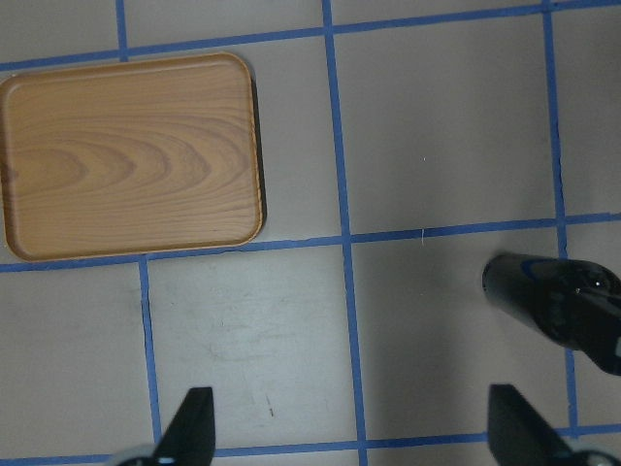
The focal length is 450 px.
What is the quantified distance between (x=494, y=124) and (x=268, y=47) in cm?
27.3

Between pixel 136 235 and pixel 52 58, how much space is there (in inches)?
9.22

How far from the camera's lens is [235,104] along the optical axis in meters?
0.52

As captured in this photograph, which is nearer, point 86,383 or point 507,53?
point 507,53

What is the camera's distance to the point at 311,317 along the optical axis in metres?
0.52

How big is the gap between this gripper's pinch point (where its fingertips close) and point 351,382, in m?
0.38

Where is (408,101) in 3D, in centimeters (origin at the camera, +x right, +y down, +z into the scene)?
(10.6, -14.9, 51.2)

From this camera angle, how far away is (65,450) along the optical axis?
0.54 meters

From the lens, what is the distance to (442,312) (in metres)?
0.52

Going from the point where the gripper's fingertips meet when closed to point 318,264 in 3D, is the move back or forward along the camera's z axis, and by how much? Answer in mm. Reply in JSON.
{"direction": "forward", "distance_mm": 361}

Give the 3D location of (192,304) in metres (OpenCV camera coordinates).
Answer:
(-0.144, 0.085, 0.531)

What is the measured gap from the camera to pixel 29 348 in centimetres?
54.3

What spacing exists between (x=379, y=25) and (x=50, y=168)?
42.2 cm

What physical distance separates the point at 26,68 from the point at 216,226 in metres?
0.30

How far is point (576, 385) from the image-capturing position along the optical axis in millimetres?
509

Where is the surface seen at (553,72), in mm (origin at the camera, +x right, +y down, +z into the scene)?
(268, -179, 502)

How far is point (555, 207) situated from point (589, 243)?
0.06m

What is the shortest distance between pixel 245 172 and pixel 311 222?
0.10 meters

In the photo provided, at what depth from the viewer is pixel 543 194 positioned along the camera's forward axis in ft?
1.66

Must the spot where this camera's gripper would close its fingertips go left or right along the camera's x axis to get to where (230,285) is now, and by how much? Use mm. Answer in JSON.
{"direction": "left", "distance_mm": 111}

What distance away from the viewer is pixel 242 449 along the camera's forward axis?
0.53m

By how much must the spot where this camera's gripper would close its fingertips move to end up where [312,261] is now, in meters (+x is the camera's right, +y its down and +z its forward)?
(-0.014, -0.024, 0.362)

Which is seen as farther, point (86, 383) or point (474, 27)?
point (86, 383)

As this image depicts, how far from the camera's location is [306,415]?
526 millimetres
